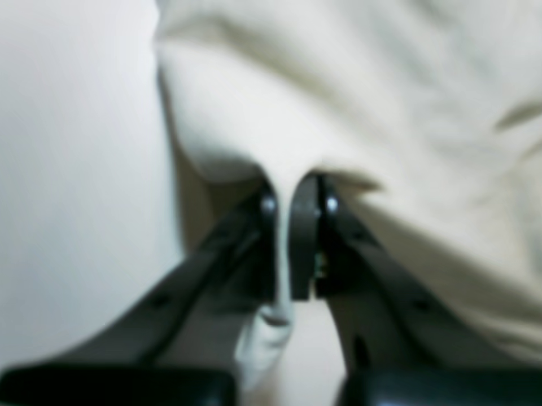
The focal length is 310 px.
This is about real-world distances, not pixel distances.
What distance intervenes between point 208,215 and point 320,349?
100mm

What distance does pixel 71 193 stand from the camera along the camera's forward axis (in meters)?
0.16

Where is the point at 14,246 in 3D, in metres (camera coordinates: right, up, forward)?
(-0.122, -0.021, 0.153)

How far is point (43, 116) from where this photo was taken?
158mm

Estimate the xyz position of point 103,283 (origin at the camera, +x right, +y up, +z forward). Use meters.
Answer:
(-0.084, -0.041, 0.159)

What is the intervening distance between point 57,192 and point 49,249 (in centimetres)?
2.8

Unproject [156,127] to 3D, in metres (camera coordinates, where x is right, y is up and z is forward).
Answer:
(-0.061, 0.040, 0.169)

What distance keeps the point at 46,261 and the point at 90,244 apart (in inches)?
0.81

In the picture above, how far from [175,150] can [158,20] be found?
0.07 m

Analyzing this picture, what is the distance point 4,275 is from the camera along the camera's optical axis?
15.2 cm

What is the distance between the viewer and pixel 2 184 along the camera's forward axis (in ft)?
0.50

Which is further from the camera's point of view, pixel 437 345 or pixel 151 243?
pixel 151 243

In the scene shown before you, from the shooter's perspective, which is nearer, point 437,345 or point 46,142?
point 437,345

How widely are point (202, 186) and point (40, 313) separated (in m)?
0.10

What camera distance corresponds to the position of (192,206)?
168 millimetres

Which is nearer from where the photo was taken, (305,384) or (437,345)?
(437,345)

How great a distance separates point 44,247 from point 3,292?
27mm

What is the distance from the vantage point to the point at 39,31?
0.524 feet

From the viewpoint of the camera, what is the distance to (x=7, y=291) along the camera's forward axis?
15.1cm

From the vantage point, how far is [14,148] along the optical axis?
0.509 ft

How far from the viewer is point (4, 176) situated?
6.06 inches
